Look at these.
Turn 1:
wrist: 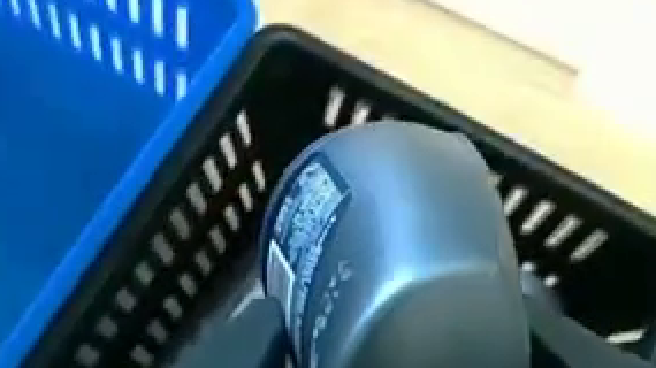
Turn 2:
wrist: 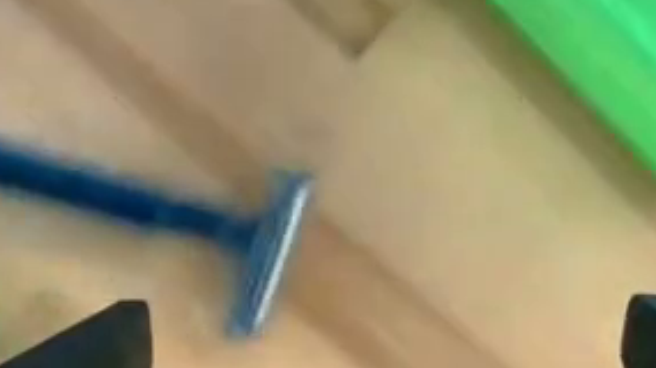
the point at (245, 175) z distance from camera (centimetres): 18
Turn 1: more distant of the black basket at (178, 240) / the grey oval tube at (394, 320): black basket
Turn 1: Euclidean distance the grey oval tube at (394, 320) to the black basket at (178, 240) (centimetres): 10
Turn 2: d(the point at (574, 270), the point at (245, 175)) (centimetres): 9
